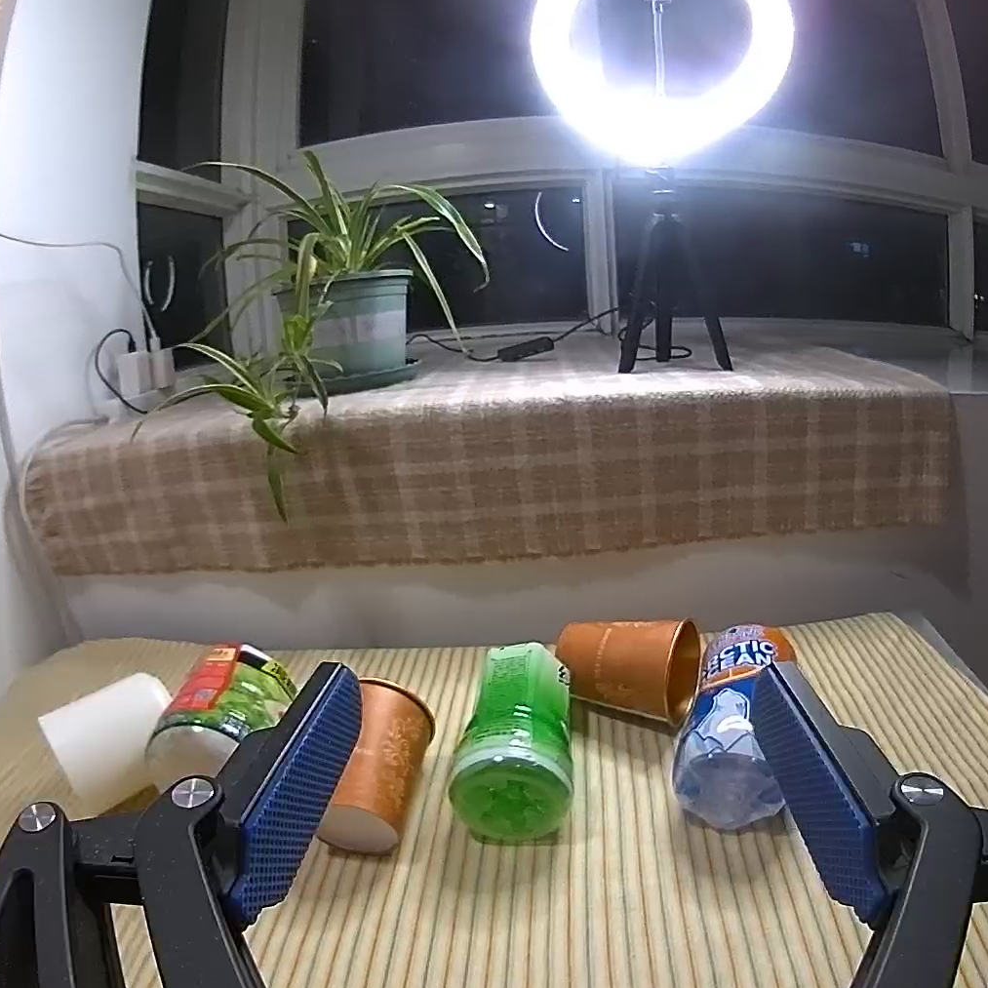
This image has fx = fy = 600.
Q1. If I'm looking into the lens and want the white cup at (101, 733) moved next to the green bottle at (516, 743), do I move it to my left or right?
A: right B: left
A1. B

Q2. From the camera's view, which of right or left makes the statement 'the green bottle at (516, 743) lies to the ___ of the potted plant' untrue?
A: right B: left
A2. B

Q3. If a detector's box slid from the white cup at (101, 733) onto the orange cup at (379, 763) by mistake, did it slide right or left?
A: left B: right
A3. B

Q4. If you scatter-plot the objects' pixel coordinates on matplotlib's default y-up axes without inverting them, which of the orange cup at (379, 763) or the potted plant is plotted higher?
A: the orange cup B: the potted plant
A4. A

